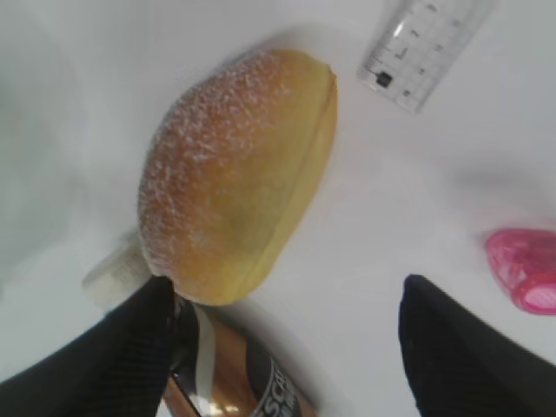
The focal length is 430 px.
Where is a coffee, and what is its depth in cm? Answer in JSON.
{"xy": [235, 374], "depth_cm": 21.1}
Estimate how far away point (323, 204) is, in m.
0.20
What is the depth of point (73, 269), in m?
0.25
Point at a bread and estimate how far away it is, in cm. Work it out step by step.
Position in the image: (235, 174)
Opposite edges: (158, 130), (305, 207)
Size in pixels = sqrt((305 - 158)^2 + (207 - 130)^2) = 166 px
Real size ≈ 5.8 cm
Distance from the camera = focal length * real size / size in pixels = 430 * 5.8 / 166 = 15.0 cm
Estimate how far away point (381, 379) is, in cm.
24.7
